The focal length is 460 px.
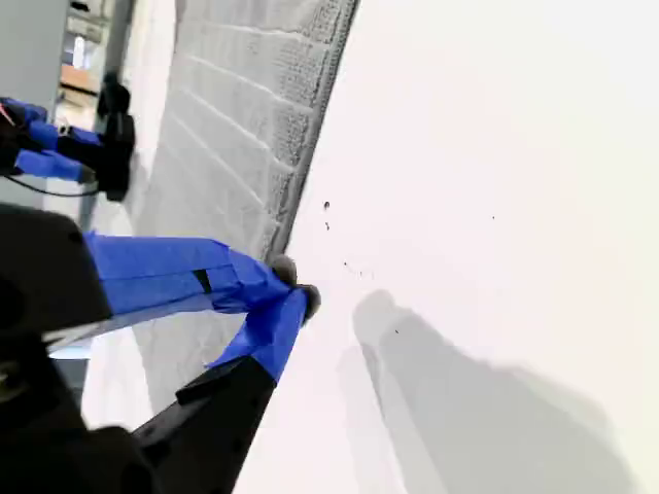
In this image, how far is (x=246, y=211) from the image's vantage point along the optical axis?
23.6cm

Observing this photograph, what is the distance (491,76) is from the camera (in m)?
0.118

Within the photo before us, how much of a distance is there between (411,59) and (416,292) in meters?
0.072

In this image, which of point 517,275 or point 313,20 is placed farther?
point 313,20

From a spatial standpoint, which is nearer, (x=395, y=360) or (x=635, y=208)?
(x=635, y=208)

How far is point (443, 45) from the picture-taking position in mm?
133

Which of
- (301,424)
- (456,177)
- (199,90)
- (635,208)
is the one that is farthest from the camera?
(199,90)

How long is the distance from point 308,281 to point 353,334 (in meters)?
0.036

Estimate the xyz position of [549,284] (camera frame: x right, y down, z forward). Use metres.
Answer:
(0.048, 0.008, 0.104)

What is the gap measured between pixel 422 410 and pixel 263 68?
181 mm

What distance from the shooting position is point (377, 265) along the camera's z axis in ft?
0.484

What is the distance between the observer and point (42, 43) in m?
0.868

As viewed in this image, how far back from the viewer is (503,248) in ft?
0.372

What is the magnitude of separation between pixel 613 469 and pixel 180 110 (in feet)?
1.253

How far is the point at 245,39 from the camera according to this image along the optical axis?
0.848 feet

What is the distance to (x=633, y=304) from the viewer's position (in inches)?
3.52

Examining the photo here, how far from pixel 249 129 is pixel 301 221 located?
3.08 inches

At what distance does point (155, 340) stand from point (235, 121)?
19.8 cm

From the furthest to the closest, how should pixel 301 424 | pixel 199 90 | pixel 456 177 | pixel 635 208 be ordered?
pixel 199 90
pixel 301 424
pixel 456 177
pixel 635 208

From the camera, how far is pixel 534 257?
10.7cm

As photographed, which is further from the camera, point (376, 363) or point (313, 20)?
point (313, 20)

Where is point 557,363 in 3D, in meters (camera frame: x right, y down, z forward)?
(0.048, 0.025, 0.101)

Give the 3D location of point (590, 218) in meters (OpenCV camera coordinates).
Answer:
(0.054, -0.006, 0.098)
